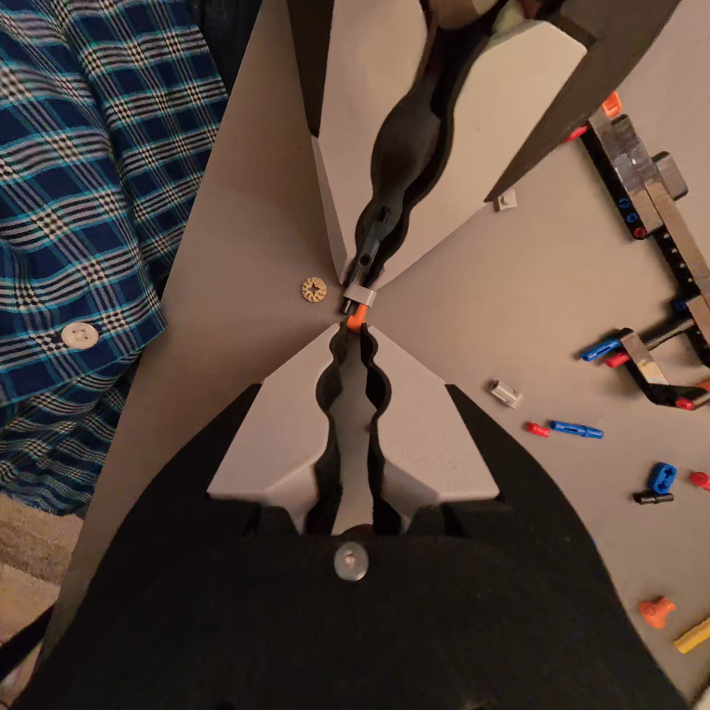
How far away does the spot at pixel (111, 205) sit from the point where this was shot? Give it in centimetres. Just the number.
11.9
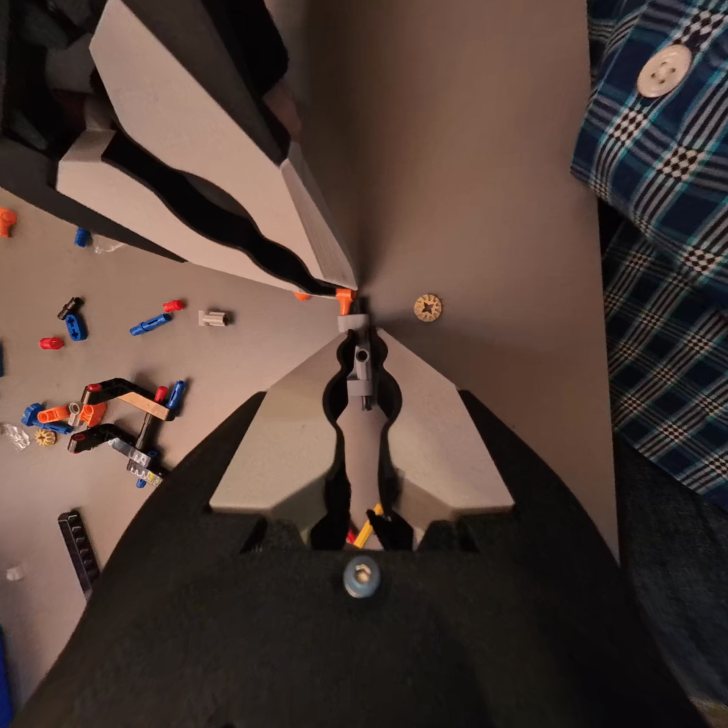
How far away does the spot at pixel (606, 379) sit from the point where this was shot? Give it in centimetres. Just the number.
13.8
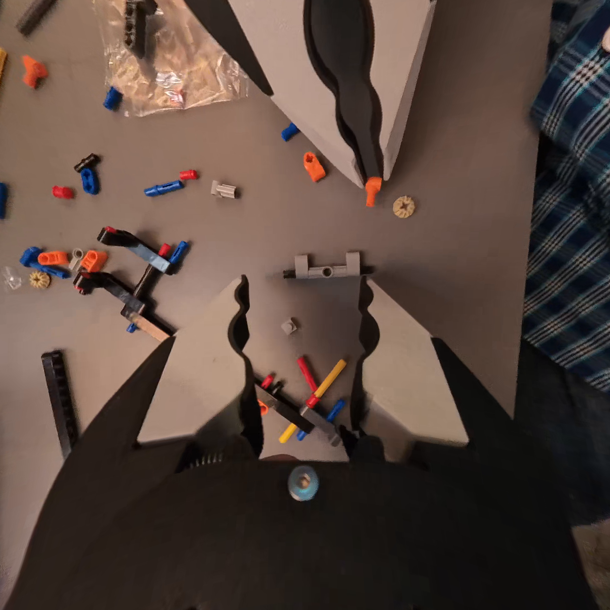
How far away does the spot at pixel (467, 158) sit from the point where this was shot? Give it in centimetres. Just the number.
15.3
